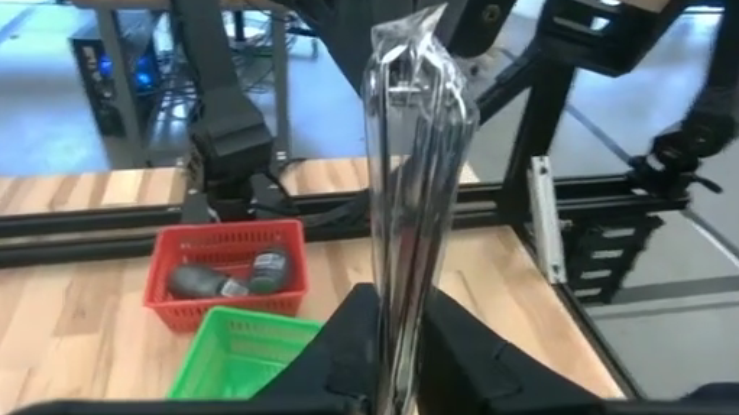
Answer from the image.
Operator: Which would the camera see as farther away: pixel (248, 226) or pixel (631, 135)?
1: pixel (631, 135) 2: pixel (248, 226)
Robot: 1
Operator: From pixel (122, 330), how far is pixel (122, 198)?
1: 4.1 cm 2: 7.2 cm 3: 12.9 cm 4: 23.1 cm
Robot: 4
Operator: In terms of distance from the camera, does pixel (122, 198) exceed pixel (122, 330)?
1: No 2: Yes
Robot: 2
Operator: is pixel (135, 302) nearer to camera compared to pixel (113, 168)
1: Yes 2: No
Robot: 1
